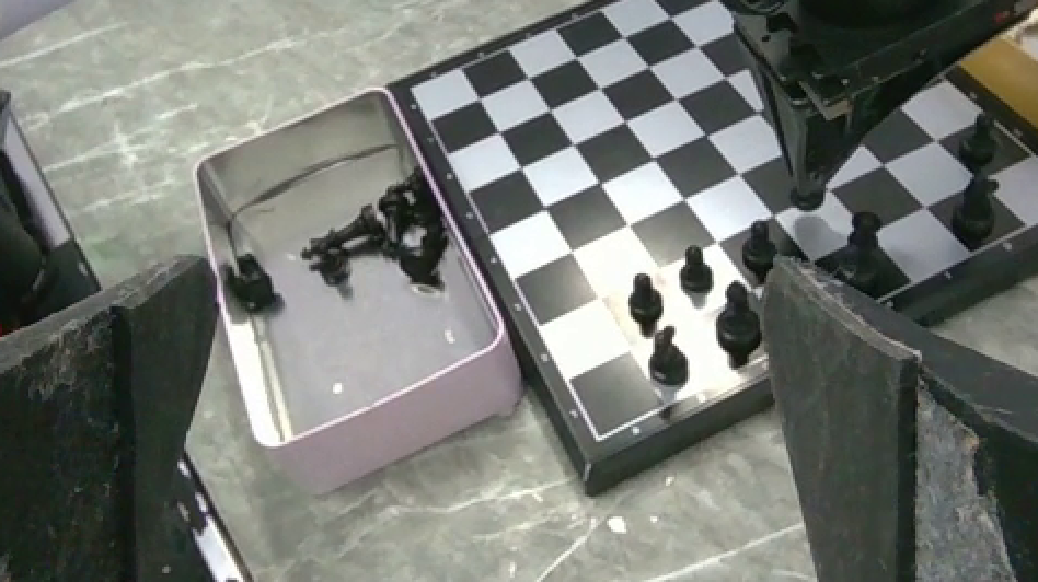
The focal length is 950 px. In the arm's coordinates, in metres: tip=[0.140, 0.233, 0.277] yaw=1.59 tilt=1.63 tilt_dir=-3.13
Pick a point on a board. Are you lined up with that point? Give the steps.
Board: at (592, 132)
Spot straight below the gripper: below the picture
Error right in the picture ≈ 0.001 m
Error up in the picture ≈ 0.282 m
Picture right, in the arm's axes = (cos(yaw), sin(yaw)) = (cos(1.59), sin(1.59)) = (-0.019, 1.000)
Picture up, in the arm's axes = (-sin(yaw), cos(yaw)) = (-1.000, -0.019)
Move = error right · picture right + error up · picture up = 0.001 · (-0.019, 1.000) + 0.282 · (-1.000, -0.019) = (-0.282, -0.004) m
Target = tip + move = (0.140, 0.233) + (-0.282, -0.004) = (-0.142, 0.229) m
Distance to move = √((-0.282)² + (-0.004)²) = 0.282 m
Lined up (within 0.02 m)? 0.282 ≥ 0.02, so no
